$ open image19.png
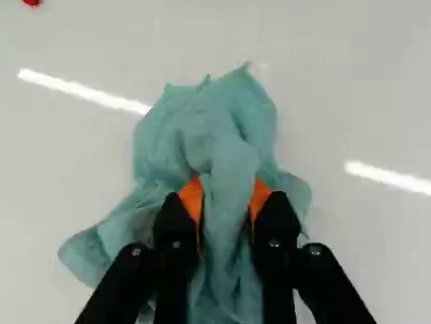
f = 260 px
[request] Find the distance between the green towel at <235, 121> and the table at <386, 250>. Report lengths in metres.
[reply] 0.147 m
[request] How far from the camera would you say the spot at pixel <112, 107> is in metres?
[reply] 0.238 m
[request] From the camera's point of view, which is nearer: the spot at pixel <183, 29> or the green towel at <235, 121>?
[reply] The green towel at <235, 121>
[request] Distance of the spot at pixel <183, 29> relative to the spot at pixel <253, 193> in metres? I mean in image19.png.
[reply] 0.204 m
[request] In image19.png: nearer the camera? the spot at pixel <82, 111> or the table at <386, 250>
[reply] The table at <386, 250>
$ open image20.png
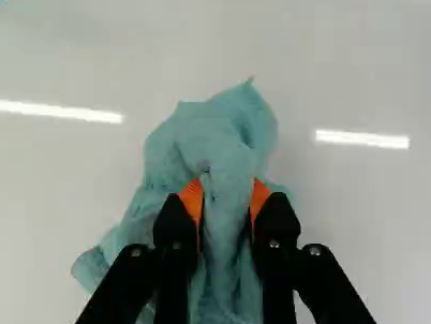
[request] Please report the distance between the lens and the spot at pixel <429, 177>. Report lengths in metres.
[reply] 0.266 m
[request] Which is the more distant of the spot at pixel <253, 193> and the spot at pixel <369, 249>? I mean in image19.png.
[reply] The spot at pixel <369, 249>
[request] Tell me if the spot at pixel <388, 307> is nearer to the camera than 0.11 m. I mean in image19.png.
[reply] No
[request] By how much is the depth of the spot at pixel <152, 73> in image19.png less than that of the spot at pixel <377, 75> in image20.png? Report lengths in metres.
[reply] 0.051 m
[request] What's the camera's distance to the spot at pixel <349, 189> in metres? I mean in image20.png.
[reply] 0.266 m
